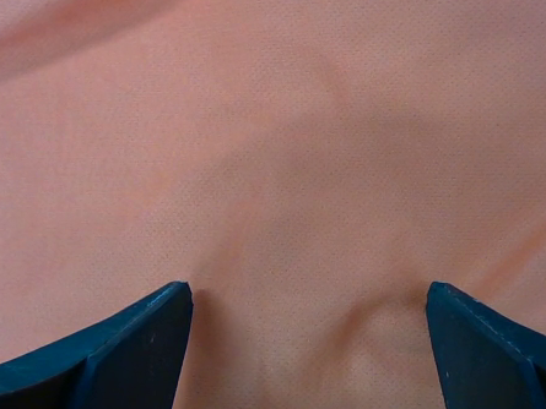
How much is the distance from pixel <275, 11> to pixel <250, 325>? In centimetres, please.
10.7
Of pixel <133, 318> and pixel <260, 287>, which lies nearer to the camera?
pixel <133, 318>
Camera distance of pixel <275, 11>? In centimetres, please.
17.0
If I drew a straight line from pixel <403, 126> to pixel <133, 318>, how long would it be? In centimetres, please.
10.1
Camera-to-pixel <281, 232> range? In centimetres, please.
15.8
